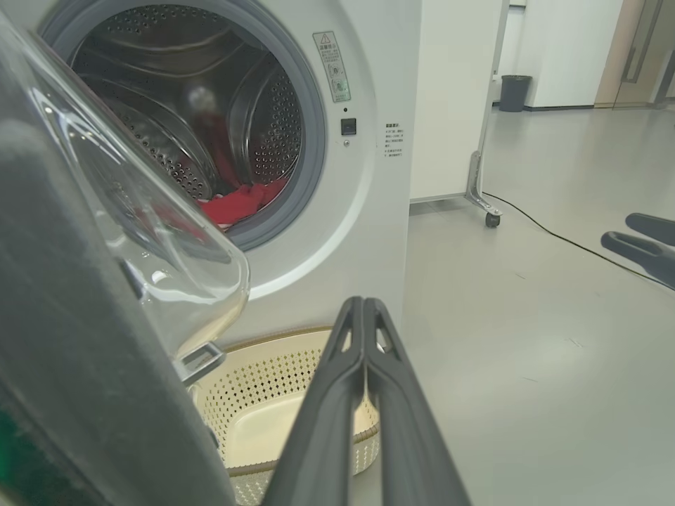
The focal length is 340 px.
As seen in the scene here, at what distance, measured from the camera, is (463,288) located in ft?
2.921

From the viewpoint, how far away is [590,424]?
0.540 metres

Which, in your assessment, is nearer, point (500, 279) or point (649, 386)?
point (649, 386)

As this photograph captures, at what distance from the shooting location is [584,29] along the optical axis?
257.2cm

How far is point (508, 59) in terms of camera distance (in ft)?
9.506

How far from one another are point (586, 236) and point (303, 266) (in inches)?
42.36

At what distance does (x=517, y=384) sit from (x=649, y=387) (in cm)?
25.9

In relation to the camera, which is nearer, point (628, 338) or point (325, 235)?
point (325, 235)

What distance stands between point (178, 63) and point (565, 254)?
1120 mm

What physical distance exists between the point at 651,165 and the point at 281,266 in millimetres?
2248

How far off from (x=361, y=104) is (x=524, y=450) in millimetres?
578

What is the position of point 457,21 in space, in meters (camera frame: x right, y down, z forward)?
(0.333, -0.641, 0.941)

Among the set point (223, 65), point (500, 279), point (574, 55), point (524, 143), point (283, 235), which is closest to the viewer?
point (283, 235)

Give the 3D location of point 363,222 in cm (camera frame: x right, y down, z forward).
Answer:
(4.1, -4.4, 50.9)

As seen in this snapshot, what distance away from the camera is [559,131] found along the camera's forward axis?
2.423 m

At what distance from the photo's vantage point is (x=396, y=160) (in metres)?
0.475

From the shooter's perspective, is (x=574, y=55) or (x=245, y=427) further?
(x=574, y=55)

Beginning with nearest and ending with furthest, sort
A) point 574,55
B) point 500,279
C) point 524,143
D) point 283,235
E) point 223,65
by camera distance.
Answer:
1. point 283,235
2. point 223,65
3. point 500,279
4. point 524,143
5. point 574,55

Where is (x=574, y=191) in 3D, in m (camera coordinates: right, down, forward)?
(1.046, -0.271, 1.438)

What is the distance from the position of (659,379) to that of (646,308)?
0.257m

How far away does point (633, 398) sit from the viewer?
0.574 meters

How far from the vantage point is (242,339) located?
0.552m

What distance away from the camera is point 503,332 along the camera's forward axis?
0.747m
